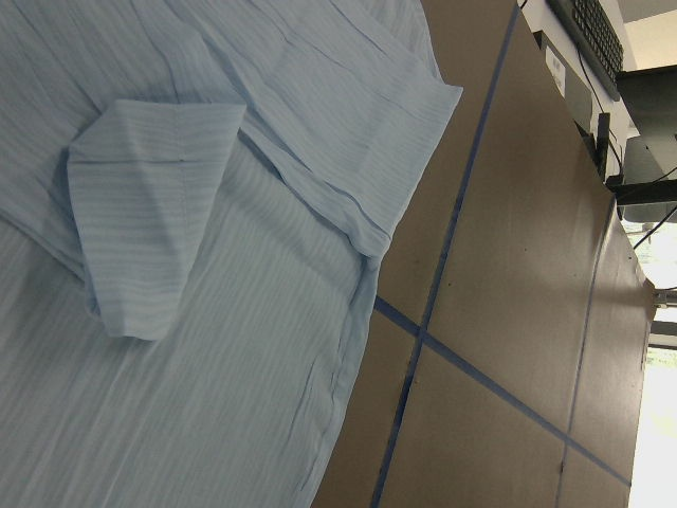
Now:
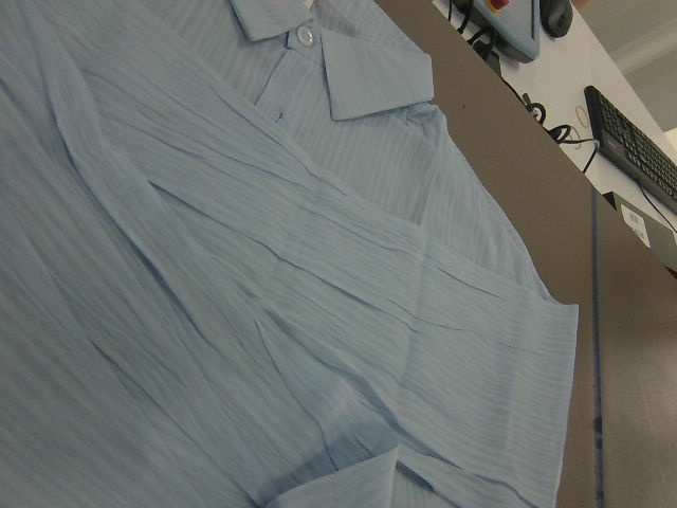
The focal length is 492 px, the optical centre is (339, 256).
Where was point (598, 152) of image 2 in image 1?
[545, 2]
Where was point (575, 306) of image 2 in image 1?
[460, 88]
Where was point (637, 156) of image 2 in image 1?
[583, 18]
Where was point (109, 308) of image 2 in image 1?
out of view
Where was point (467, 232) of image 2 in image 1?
out of view
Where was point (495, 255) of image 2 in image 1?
[392, 15]
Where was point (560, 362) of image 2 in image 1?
[431, 128]
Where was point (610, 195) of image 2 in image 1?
[539, 33]
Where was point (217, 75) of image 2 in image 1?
out of view
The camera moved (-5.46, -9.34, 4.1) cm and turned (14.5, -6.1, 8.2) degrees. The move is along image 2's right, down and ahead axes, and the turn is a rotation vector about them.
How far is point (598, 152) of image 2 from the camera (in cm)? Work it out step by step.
In image 1: (545, 2)
Lens distortion: small
Without the rotation = (545, 2) rotated by (-14.5, 6.1, -8.2) degrees = (557, 108)
Parallax in y = 108 - 152 = -44 px
Pixels from centre = 108 - 256 = -148 px
Depth = (focal length · move down - pixels from centre · move ahead) / parallax = (492 · (-9.34) - (-148) · 4.1) / (-44) = (-4595.28 - (-606.8)) / (-44) = -3988.48 / (-44) = 90.6 cm
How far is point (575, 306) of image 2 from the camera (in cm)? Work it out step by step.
In image 1: (460, 88)
Lens distortion: small
Without the rotation = (460, 88) rotated by (-14.5, 6.1, -8.2) degrees = (493, 197)
Parallax in y = 197 - 306 = -109 px
Pixels from centre = 197 - 256 = -59 px
Depth = (focal length · move down - pixels from centre · move ahead) / parallax = (492 · (-9.34) - (-59) · 4.1) / (-109) = (-4595.28 - (-241.9)) / (-109) = -4353.38 / (-109) = 39.9 cm
